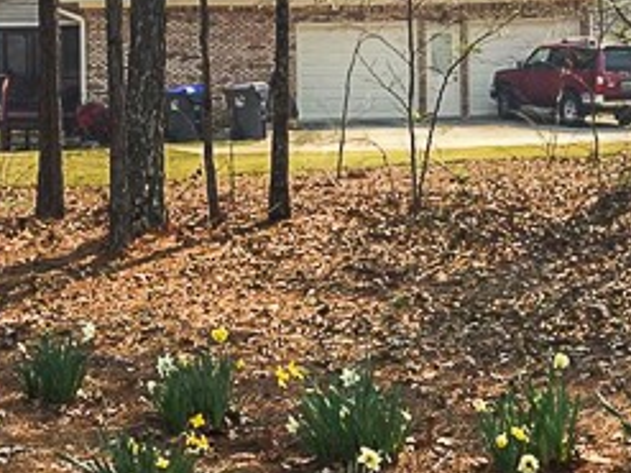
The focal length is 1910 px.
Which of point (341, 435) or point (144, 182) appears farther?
point (144, 182)

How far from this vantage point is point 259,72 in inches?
1209

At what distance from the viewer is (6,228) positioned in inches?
625

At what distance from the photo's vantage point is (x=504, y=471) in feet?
22.9

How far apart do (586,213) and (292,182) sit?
12.8 feet

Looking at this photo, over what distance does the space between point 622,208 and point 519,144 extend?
7.78 m

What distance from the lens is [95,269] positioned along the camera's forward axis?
1350 cm

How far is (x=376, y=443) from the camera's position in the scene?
7164 mm

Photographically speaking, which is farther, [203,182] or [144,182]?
[203,182]

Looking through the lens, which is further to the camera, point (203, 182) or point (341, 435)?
point (203, 182)

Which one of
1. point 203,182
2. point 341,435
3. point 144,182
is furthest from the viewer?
point 203,182

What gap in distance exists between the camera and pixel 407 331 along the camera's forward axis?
36.1 ft

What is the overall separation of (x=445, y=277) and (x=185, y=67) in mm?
17980

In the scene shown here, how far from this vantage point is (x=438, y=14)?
3126 cm

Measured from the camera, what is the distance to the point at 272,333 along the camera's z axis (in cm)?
1099

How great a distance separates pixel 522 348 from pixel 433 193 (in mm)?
7385

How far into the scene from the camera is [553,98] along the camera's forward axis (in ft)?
95.9

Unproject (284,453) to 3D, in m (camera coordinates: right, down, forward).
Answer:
(-0.12, 0.86, 7.62)

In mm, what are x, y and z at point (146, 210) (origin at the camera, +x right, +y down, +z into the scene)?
(-1279, -191, 14927)

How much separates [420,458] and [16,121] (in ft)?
69.6

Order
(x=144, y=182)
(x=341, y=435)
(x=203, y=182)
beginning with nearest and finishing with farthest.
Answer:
(x=341, y=435) < (x=144, y=182) < (x=203, y=182)

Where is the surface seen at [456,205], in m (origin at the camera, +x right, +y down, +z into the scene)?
(1.22, -0.27, 16.63)

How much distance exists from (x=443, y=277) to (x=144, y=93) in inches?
118
